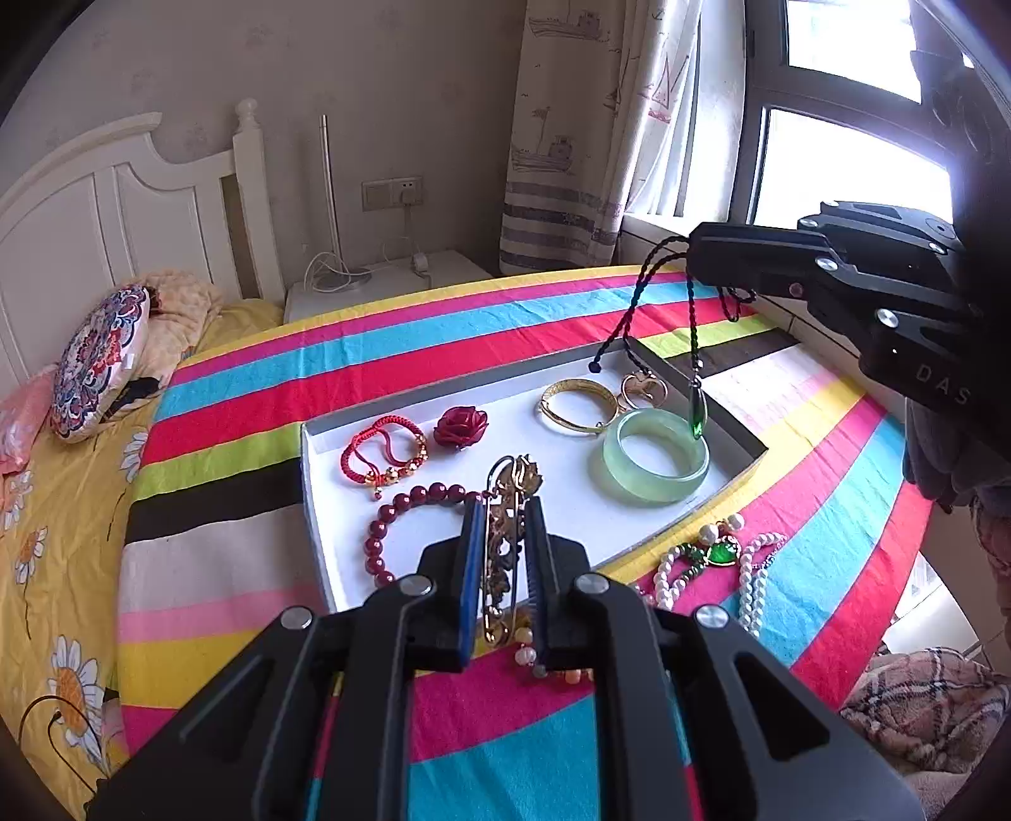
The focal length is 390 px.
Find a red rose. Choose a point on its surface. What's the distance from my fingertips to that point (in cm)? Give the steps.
Where the fingertips would meet: pixel (503, 517), depth ≈ 13.1 cm
Red rose: pixel (461, 425), depth ≈ 25.9 cm
Ahead = object depth − fingertip depth = 25.9 − 13.1 = 12.8 cm
Right of the fingertips ≈ -2.8 cm
Down from the fingertips ≈ -2.8 cm
Distance = √(ahead² + right² + down²) = √(12.8² + (-2.8)² + (-2.8)²) = 13.4 cm
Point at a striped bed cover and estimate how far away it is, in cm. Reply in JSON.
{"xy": [215, 554], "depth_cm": 19.2}
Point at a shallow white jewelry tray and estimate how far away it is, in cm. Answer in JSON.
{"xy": [587, 508], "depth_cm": 23.5}
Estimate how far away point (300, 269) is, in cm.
92.7
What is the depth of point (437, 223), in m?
1.04
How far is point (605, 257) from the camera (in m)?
0.72
